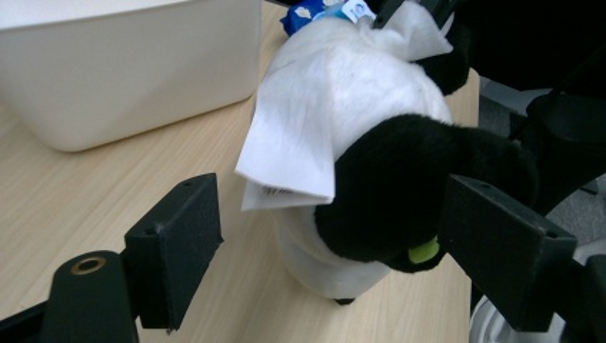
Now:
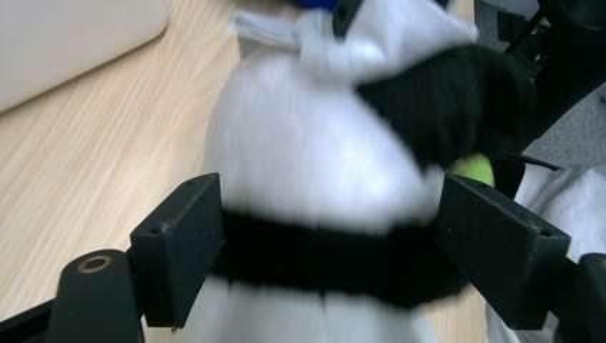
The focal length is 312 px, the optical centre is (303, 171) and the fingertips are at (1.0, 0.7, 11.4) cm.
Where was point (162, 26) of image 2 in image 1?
[250, 93]
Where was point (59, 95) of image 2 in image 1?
[173, 128]
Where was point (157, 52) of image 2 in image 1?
[243, 109]
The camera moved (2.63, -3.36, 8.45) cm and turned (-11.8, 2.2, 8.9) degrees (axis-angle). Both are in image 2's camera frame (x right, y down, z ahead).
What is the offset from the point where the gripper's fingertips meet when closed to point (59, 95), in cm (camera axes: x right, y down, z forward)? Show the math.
Match in image 1: (173, 128)
Lens distortion: small
Without the rotation = (173, 128) rotated by (11.8, -2.2, -8.9) degrees = (142, 82)
Disparity in x = 142 − 59 = 83 px
Pixels from centre = 142 − 303 = -161 px
Depth = (focal length × move right − pixels from centre × move ahead) / disparity = (312 × 2.63 − (-161) × 8.45) / 83 = (820.56 − (-1360.45)) / 83 = 2181.01 / 83 = 26.3 cm
Right of the camera ≈ -20.8 cm
Down from the camera ≈ -6.6 cm
From the fingertips = (right, down, depth) − fingertips = (-20.8, -6.6, 26.3) − (1.0, 0.7, 11.4) = (-21.8, -7.3, 14.9) cm
Between the fingers? no
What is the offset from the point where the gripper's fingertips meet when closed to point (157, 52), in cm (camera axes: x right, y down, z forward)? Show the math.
Match in image 1: (243, 109)
Lens distortion: small
Without the rotation = (243, 109) rotated by (11.8, -2.2, -8.9) degrees = (212, 50)
Disparity in x = 212 − 157 = 55 px
Pixels from centre = 212 − 303 = -91 px
Depth = (focal length × move right − pixels from centre × move ahead) / disparity = (312 × 2.63 − (-91) × 8.45) / 55 = (820.56 − (-768.95)) / 55 = 1589.51 / 55 = 28.9 cm
Right of the camera ≈ -13.6 cm
Down from the camera ≈ -11.2 cm
From the fingertips = (right, down, depth) − fingertips = (-13.6, -11.2, 28.9) − (1.0, 0.7, 11.4) = (-14.6, -11.9, 17.5) cm
Between the fingers? no
